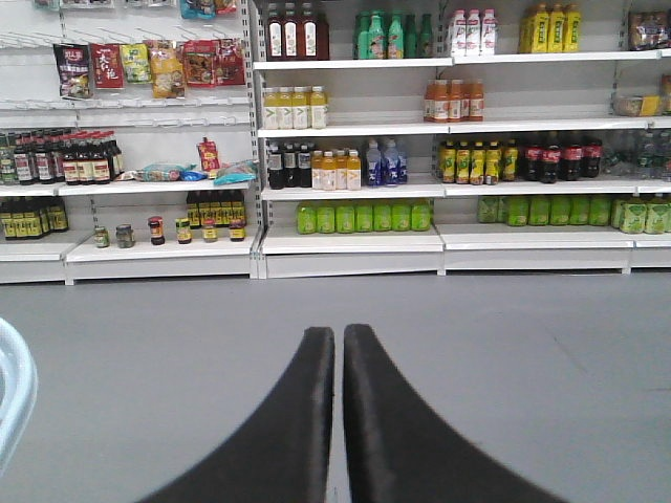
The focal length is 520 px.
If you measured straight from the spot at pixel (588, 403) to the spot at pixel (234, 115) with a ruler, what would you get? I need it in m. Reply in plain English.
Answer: The spot at pixel (234, 115) lies at a distance from the spot at pixel (588, 403) of about 2.01 m.
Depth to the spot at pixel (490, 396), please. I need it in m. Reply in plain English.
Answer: The depth of the spot at pixel (490, 396) is 1.65 m.
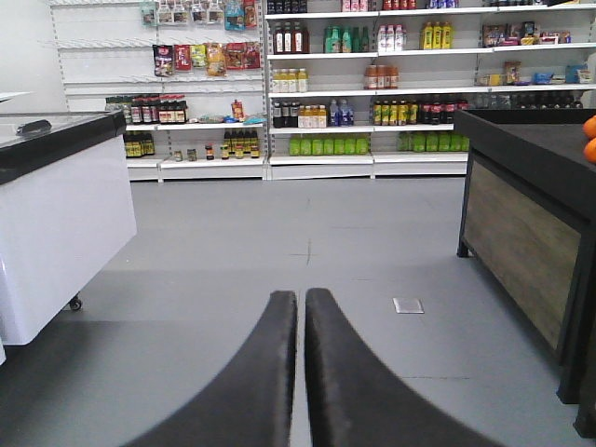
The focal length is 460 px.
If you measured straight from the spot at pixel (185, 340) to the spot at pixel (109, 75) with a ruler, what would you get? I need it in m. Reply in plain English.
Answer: The spot at pixel (109, 75) lies at a distance from the spot at pixel (185, 340) of about 3.16 m.
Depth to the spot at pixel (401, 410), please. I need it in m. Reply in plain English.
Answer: The depth of the spot at pixel (401, 410) is 0.07 m.
